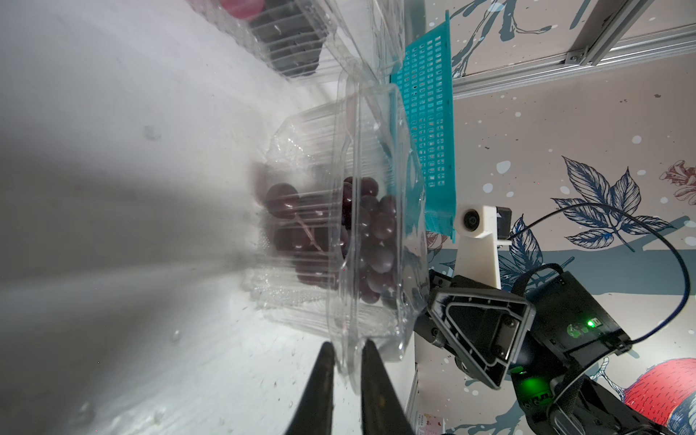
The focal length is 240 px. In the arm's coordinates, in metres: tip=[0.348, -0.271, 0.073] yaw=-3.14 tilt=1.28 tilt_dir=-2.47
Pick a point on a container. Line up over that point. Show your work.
Container: at (266, 29)
Where the gripper would land: (234, 334)
Error right in the image ≈ -0.016 m, ignoring height (the point only appears right of the landing spot because of the viewpoint)
Error up in the image ≈ 0.133 m
Image right, in the arm's axes = (cos(yaw), sin(yaw)) = (cos(-3.14), sin(-3.14)) = (-1.000, -0.002)
Image up, in the arm's axes = (-sin(yaw), cos(yaw)) = (0.002, -1.000)
Move = error right × image right + error up × image up = -0.016 × (-1.000, -0.002) + 0.133 × (0.002, -1.000) = (0.016, -0.133) m
New position = tip + move = (0.348, -0.271) + (0.016, -0.133) = (0.364, -0.404) m
Length of the move = √(0.016² + (-0.133)²) = 0.134 m
Already lined up (within 0.02 m)? 0.134 ≥ 0.02, so no
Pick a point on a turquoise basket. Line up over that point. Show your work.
Turquoise basket: at (421, 79)
Where the gripper would land: (234, 334)
Error right in the image ≈ 0.301 m
Error up in the image ≈ 0.312 m
Image right, in the arm's axes = (cos(yaw), sin(yaw)) = (cos(-3.14), sin(-3.14)) = (-1.000, -0.002)
Image up, in the arm's axes = (-sin(yaw), cos(yaw)) = (0.002, -1.000)
Move = error right × image right + error up × image up = 0.301 × (-1.000, -0.002) + 0.312 × (0.002, -1.000) = (-0.300, -0.313) m
New position = tip + move = (0.348, -0.271) + (-0.300, -0.313) = (0.048, -0.584) m
Length of the move = √((-0.300)² + (-0.313)²) = 0.434 m
Already lined up (within 0.02 m)? 0.434 ≥ 0.02, so no
